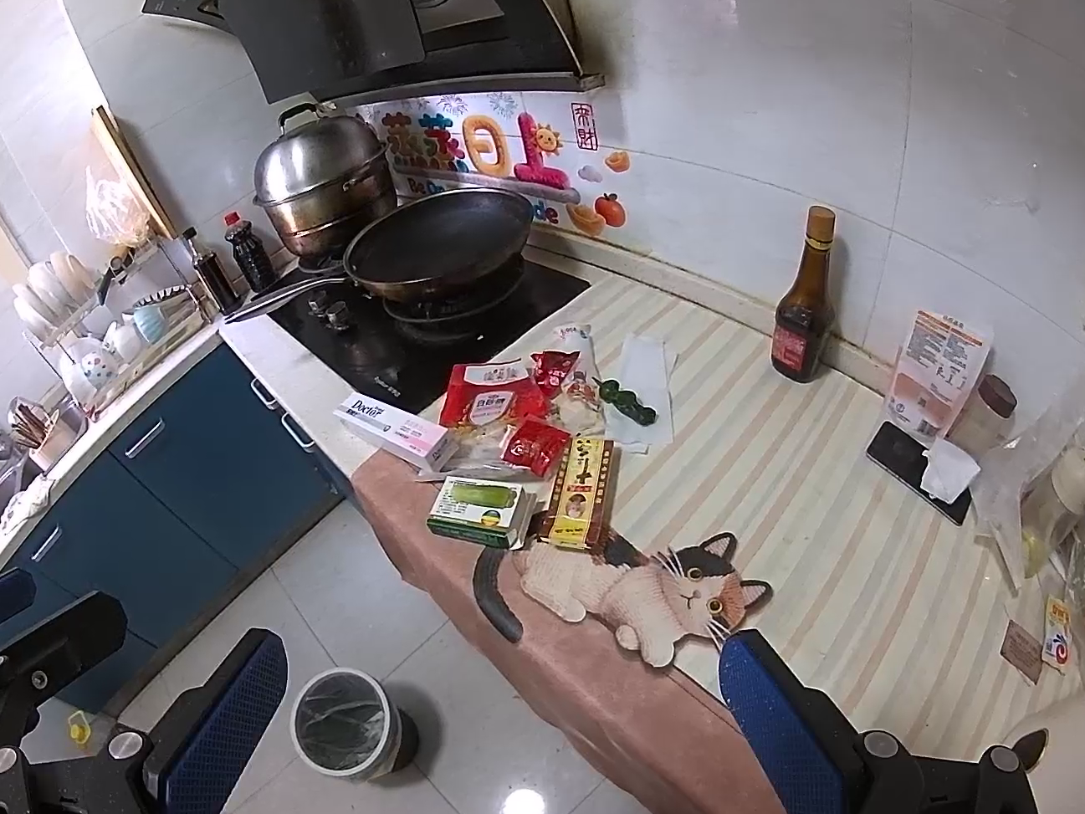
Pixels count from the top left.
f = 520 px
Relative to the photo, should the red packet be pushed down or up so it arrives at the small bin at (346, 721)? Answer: down
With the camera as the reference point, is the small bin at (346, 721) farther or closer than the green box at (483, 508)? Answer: farther
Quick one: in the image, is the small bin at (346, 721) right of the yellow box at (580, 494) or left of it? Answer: left
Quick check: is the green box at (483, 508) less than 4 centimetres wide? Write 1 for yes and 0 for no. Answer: 0
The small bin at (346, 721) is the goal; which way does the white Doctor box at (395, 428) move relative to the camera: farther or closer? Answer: farther
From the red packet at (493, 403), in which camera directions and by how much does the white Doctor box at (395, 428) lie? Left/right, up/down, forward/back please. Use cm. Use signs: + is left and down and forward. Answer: (+12.2, +3.7, -4.1)
